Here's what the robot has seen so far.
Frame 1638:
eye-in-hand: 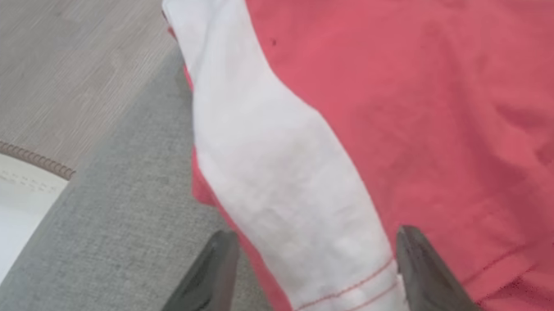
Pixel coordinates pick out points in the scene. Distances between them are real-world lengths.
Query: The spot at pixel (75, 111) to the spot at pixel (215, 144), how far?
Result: about 25.2 inches
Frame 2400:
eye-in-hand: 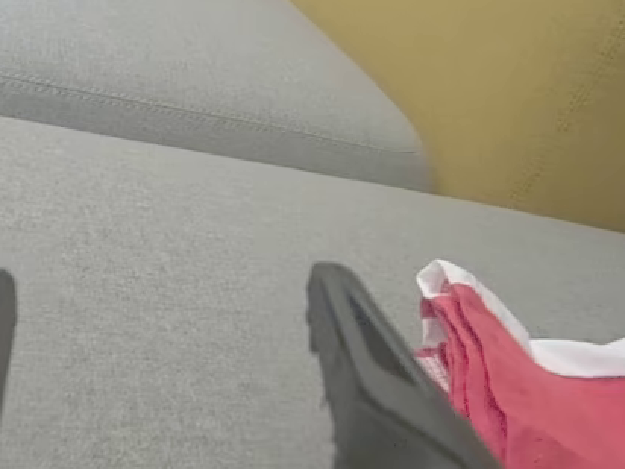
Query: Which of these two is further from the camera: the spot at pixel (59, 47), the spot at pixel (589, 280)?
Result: the spot at pixel (59, 47)
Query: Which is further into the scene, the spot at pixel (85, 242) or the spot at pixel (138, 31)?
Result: the spot at pixel (138, 31)
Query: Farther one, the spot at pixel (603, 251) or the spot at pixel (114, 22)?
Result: the spot at pixel (114, 22)
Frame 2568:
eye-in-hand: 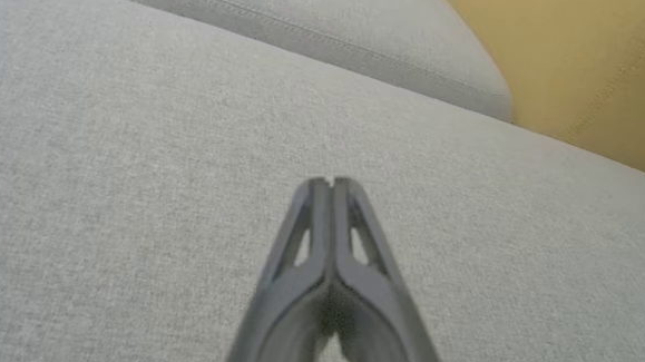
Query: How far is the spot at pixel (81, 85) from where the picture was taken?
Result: about 11.7 inches
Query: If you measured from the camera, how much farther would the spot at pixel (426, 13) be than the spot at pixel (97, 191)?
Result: about 21.8 inches
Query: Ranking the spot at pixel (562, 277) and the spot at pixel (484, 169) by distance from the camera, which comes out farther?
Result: the spot at pixel (484, 169)
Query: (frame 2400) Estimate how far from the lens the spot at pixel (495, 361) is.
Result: about 10.7 inches
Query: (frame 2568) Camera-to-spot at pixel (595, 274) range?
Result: about 14.0 inches
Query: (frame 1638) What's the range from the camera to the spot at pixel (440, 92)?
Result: about 4.9 inches
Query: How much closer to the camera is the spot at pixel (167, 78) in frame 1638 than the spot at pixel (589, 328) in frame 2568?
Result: 4.0 inches
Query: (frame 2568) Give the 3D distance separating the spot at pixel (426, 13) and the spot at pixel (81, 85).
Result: about 24.0 inches
